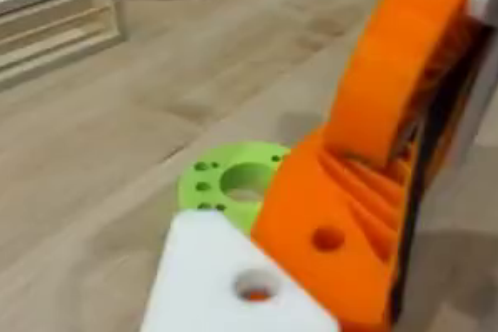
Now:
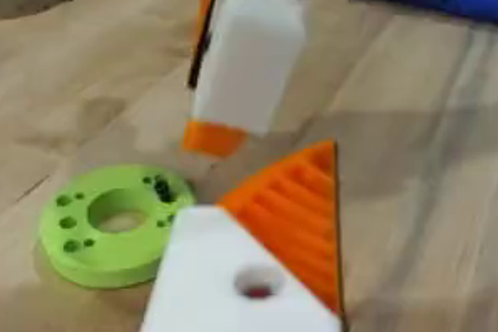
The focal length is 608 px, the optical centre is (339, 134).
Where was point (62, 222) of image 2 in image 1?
[198, 186]
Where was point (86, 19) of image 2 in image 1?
[232, 5]
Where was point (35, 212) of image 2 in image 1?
[175, 174]
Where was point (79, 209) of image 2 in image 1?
[213, 176]
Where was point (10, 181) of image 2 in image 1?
[155, 143]
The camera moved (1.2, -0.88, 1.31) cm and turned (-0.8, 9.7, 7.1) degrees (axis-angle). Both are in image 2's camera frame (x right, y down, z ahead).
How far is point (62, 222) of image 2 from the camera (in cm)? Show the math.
Same point in image 1: (198, 186)
Lens distortion: small
Corrected for the turn = (198, 186) rotated by (0.8, -9.7, -7.1) degrees = (92, 205)
Parallax in x = 92 - 62 = 30 px
Pixels from centre = 92 - 339 = -247 px
Depth = (focal length × move right - pixels from centre × move ahead) / parallax = (608 × 1.2 - (-247) × 1.31) / 30 = (729.6 - (-323.57)) / 30 = 1053.17 / 30 = 35.1 cm
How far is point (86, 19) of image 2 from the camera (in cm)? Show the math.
Same point in image 1: (232, 5)
Lens distortion: small
Corrected for the turn = (232, 5) rotated by (0.8, -9.7, -7.1) degrees = (104, 11)
Parallax in x = 104 - 86 = 18 px
Pixels from centre = 104 - 339 = -235 px
Depth = (focal length × move right - pixels from centre × move ahead) / parallax = (608 × 1.2 - (-235) × 1.31) / 18 = (729.6 - (-307.85)) / 18 = 1037.45 / 18 = 57.6 cm
